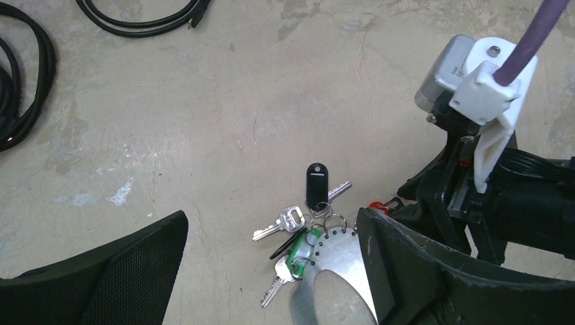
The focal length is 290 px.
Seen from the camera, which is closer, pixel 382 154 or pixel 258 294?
pixel 258 294

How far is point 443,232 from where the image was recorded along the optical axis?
0.19 m

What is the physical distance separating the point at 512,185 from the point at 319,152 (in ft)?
0.56

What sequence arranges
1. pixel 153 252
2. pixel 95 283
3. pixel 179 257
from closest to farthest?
1. pixel 95 283
2. pixel 153 252
3. pixel 179 257

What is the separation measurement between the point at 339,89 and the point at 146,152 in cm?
21.4

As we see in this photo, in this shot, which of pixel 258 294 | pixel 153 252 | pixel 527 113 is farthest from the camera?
pixel 527 113

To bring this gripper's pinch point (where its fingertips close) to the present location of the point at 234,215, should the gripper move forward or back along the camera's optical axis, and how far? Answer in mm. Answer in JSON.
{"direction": "forward", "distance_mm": 138}

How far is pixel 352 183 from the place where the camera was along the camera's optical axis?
0.30 meters

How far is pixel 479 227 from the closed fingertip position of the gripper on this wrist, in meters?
0.13

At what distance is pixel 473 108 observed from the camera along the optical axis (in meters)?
0.14

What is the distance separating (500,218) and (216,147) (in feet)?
0.80

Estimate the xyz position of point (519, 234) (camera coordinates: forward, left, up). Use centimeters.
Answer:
(17.4, -13.8, -4.2)

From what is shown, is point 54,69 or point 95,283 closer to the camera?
point 95,283

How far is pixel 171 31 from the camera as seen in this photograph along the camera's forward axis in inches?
12.62

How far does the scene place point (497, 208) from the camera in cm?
17.7

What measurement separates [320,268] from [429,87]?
199 mm

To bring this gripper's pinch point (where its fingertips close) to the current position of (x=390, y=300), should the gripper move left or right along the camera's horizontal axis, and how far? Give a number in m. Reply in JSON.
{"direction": "right", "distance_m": 0.043}

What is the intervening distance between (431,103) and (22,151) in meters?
0.36

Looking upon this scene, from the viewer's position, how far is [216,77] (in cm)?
31.4

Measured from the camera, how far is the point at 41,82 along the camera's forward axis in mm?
284

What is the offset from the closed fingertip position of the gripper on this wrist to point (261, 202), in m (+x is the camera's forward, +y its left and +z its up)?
(0.143, 0.023, -0.013)

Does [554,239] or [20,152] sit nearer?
[554,239]

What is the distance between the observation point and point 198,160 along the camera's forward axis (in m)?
0.29

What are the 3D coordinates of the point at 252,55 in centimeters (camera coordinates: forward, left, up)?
(32.3, 4.4, 12.2)

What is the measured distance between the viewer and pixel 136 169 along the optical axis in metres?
0.29

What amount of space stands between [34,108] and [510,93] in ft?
1.24

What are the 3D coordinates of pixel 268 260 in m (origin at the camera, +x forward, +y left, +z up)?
(0.281, 0.022, -0.092)
